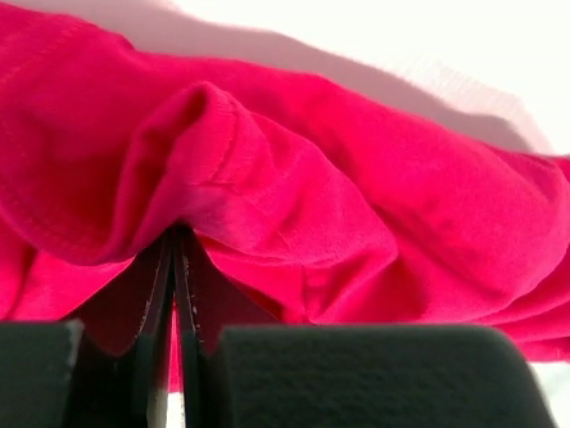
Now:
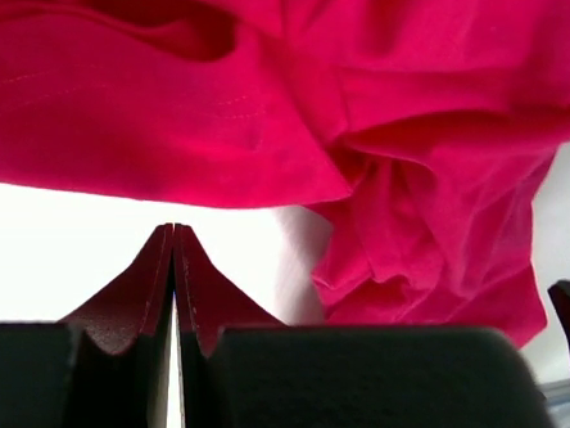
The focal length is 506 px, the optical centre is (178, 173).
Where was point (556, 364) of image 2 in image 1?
hidden
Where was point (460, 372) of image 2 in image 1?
on the gripper
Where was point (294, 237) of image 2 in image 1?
hidden
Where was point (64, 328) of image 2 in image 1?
on the gripper
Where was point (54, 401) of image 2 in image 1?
on the gripper
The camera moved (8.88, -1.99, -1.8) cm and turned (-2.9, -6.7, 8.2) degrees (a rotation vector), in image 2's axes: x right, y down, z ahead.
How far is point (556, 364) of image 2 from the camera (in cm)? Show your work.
Match in image 1: hidden, so can't triangulate
Estimated depth ≈ 51.2 cm
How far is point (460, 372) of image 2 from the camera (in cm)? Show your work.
Match in image 1: it moves with the camera, so can't triangulate
Estimated depth ≈ 3.1 cm
